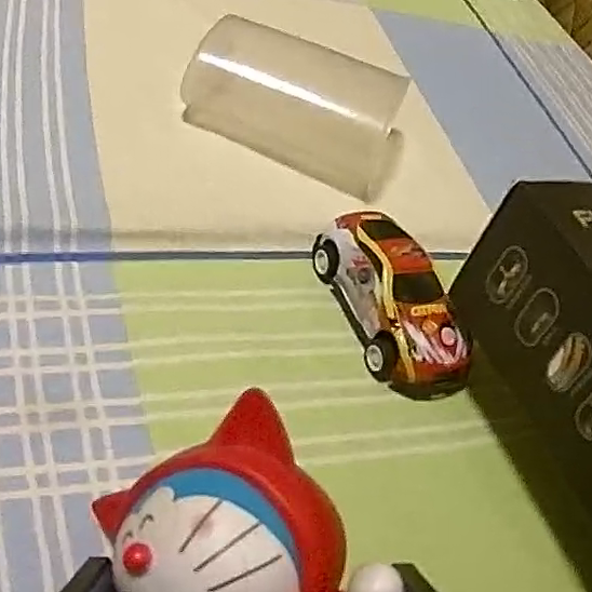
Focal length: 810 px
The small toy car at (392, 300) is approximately 3.0 cm in width.
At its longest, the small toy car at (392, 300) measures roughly 6.4 cm.
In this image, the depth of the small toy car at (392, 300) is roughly 22.6 cm.
